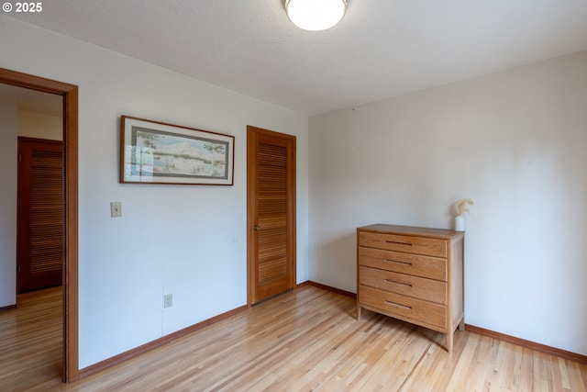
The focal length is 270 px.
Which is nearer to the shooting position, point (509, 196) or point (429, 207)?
point (509, 196)

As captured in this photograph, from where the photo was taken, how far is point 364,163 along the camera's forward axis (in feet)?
10.7

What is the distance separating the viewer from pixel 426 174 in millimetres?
2805

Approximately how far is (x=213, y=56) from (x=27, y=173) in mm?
3230

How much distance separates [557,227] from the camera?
84.5 inches

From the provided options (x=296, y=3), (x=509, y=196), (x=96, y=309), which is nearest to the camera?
(x=296, y=3)

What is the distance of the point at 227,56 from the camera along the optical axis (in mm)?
2119

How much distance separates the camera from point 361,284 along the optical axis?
274cm

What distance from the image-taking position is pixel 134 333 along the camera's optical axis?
2.17 metres

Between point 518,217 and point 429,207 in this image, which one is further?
point 429,207

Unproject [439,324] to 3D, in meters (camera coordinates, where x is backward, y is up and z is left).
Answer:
(-2.25, -1.05, -1.20)

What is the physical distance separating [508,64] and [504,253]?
1590 mm

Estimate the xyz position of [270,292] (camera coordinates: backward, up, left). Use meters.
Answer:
(-3.33, -1.17, 0.28)

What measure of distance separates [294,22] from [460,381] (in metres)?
2.55

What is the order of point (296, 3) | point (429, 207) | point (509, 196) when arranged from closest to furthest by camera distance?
point (296, 3)
point (509, 196)
point (429, 207)

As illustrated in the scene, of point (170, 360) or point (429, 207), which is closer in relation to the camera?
point (170, 360)

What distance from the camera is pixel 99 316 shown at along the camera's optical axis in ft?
6.52

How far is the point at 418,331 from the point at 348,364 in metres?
0.90

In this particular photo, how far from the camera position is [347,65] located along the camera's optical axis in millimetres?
2264

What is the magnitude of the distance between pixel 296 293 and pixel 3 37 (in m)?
3.41

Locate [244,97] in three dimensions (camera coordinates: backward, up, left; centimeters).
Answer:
(-300, 107, 54)

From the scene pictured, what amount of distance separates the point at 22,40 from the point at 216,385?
2505 mm

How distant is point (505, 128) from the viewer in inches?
93.0
